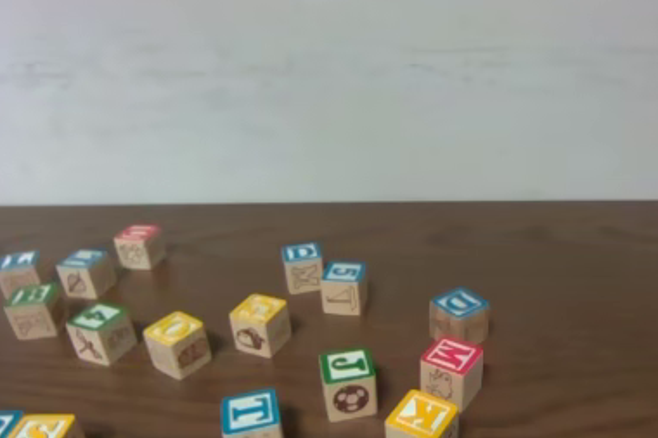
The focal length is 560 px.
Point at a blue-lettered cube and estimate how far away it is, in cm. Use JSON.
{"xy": [459, 309], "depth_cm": 38.3}
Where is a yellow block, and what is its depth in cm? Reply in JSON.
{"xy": [425, 412], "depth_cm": 30.0}
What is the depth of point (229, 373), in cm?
38.1
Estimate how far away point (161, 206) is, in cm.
63.5
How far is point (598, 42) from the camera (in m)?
0.54
